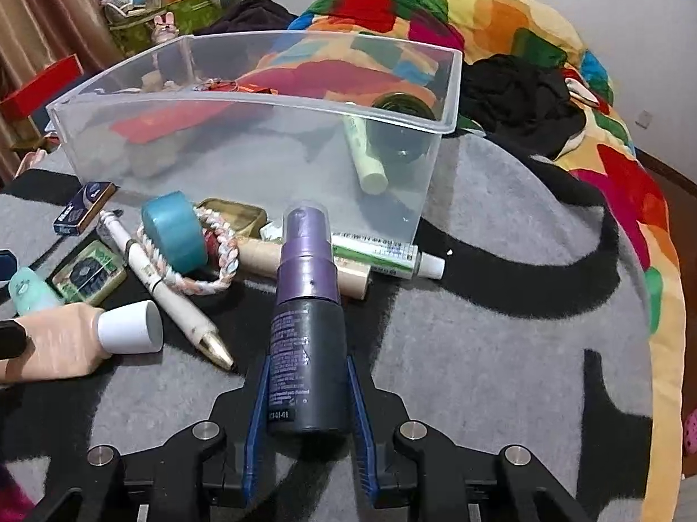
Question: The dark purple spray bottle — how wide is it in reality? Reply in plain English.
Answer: About 2.4 cm, judging by the image.

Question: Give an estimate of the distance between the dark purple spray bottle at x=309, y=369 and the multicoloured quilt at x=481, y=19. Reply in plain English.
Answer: It comes to 86.5 cm.

